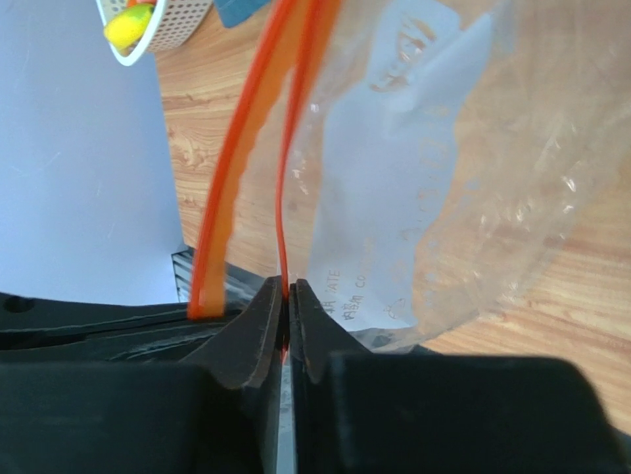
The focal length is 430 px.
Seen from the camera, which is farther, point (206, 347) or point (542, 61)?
point (542, 61)

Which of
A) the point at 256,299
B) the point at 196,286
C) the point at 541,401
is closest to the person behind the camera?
the point at 541,401

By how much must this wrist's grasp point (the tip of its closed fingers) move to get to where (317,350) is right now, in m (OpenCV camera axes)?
(0.011, 0.006, -0.066)

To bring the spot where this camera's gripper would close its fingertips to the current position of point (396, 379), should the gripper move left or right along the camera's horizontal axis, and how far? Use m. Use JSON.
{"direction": "right", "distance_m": 0.017}

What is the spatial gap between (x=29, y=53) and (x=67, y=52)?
0.174 feet

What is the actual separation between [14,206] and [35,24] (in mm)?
282

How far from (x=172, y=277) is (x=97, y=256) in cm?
16.0

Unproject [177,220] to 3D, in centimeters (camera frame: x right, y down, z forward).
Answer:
(-27.8, -3.2, 83.5)

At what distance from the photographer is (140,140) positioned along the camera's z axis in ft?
2.44

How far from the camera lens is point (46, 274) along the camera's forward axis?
0.71 metres

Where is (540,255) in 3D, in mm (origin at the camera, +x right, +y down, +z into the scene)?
(158, 13, 309)

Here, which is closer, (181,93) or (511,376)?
(511,376)

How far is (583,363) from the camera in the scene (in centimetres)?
30.7

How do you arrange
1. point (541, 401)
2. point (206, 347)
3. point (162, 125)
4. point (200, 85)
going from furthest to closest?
point (162, 125) → point (200, 85) → point (206, 347) → point (541, 401)

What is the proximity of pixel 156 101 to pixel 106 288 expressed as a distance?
1.185 ft

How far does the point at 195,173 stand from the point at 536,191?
1.727 feet

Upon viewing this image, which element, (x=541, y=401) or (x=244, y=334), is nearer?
(x=541, y=401)

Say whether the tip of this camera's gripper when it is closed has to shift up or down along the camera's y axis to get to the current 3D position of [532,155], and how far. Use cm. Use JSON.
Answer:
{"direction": "up", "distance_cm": 7.2}

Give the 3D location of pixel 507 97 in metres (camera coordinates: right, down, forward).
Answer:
(0.133, -0.097, 0.301)

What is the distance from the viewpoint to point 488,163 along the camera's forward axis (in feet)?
1.05

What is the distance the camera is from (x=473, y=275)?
13.39 inches

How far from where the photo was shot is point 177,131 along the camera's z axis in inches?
27.43

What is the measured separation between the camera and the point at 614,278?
0.915 feet

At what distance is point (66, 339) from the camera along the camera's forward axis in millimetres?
137

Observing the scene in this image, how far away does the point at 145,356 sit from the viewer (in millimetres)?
140

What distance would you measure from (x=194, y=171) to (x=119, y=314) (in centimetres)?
57.5

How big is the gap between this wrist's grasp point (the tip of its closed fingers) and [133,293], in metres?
0.77
